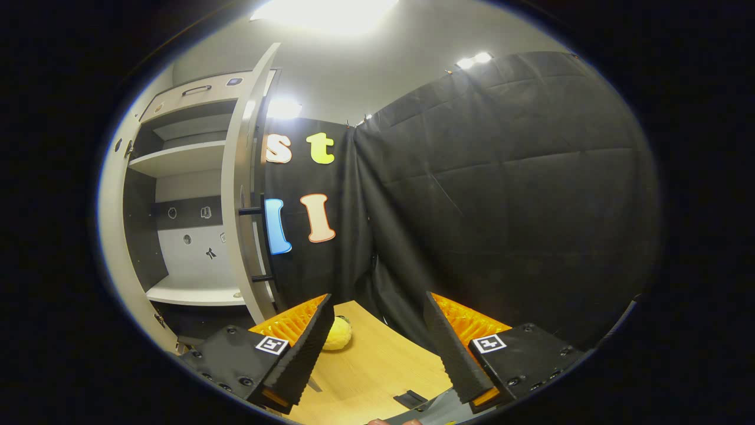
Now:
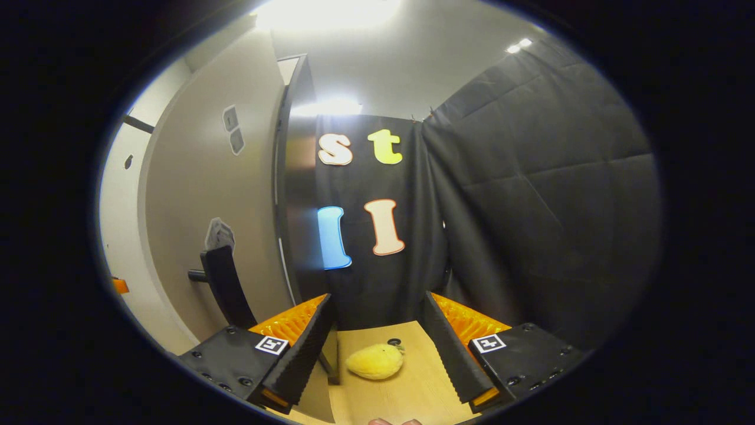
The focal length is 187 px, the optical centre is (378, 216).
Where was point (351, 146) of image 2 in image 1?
[291, 146]
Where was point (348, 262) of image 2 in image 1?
[288, 248]
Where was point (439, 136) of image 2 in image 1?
[367, 141]
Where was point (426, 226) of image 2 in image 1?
[353, 217]
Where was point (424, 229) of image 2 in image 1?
[352, 220]
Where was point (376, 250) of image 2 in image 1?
[311, 238]
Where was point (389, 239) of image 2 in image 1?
[322, 228]
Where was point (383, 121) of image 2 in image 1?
[321, 125]
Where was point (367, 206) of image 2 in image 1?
[302, 200]
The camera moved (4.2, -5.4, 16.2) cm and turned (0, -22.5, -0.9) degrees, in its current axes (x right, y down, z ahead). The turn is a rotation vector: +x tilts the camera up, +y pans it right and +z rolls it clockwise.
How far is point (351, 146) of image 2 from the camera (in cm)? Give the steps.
Match in image 1: (291, 146)
Lens distortion: too large to triangulate
Depth ~ 98.4 cm
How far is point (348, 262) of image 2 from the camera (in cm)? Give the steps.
Match in image 1: (288, 248)
Lens distortion: too large to triangulate
Depth ~ 78.4 cm
